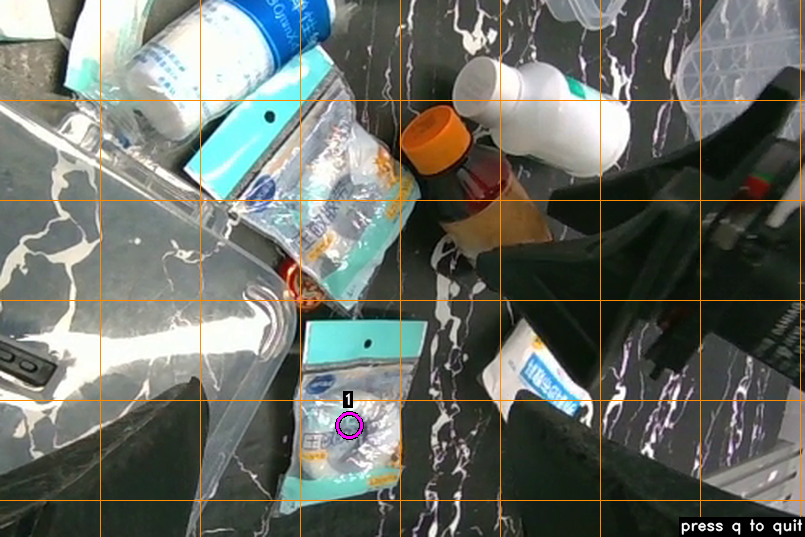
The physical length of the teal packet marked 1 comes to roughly 3.5 inches.
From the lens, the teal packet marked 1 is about 12.1 inches away.
